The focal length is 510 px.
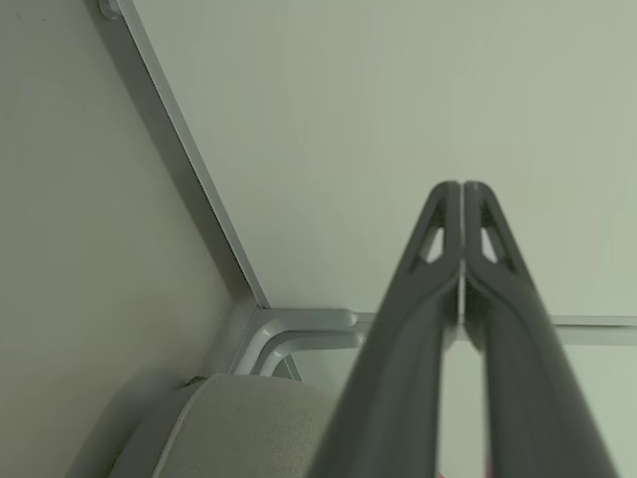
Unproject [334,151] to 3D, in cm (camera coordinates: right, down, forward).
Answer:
(2.1, -11.9, 69.1)

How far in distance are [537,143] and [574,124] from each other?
53mm

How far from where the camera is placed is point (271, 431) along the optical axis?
0.698 metres

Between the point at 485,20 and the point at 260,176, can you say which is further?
the point at 260,176

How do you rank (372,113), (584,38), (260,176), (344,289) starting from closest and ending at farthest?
(584,38)
(372,113)
(260,176)
(344,289)

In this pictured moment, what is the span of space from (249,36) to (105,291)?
37.0 centimetres

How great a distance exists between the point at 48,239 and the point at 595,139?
64.8cm

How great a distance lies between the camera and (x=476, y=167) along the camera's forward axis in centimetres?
64.0

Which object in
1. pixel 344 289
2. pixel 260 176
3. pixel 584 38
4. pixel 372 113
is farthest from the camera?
pixel 344 289

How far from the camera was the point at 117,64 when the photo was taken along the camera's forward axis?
71.8cm

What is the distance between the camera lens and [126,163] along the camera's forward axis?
0.745 metres

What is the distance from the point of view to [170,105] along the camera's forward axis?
714 millimetres

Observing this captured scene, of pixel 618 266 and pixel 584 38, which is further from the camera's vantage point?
pixel 618 266

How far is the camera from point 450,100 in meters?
0.587

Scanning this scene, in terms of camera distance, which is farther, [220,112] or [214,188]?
[214,188]

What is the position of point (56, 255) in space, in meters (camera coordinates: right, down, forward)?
(-0.289, 0.014, 0.656)

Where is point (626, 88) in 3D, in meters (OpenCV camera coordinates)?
(0.347, -0.169, 0.503)

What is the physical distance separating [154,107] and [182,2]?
0.701 ft

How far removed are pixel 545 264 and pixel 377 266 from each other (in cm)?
26.2

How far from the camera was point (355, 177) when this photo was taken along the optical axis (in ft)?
2.334

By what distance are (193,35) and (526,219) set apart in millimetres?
494

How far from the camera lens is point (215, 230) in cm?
94.3

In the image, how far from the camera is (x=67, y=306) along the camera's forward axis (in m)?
0.675
